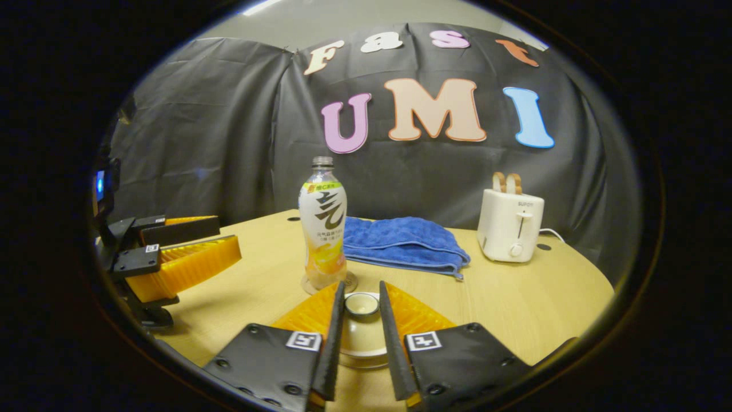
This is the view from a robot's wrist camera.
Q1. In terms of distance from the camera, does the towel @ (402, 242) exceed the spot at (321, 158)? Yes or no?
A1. Yes

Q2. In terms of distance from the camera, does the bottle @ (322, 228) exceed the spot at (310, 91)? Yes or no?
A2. No

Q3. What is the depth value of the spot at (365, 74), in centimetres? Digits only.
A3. 66.5

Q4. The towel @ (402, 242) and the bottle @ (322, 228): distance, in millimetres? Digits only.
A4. 203

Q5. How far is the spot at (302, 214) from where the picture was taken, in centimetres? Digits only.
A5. 21.1

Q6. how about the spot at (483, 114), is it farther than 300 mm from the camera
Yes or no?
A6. Yes

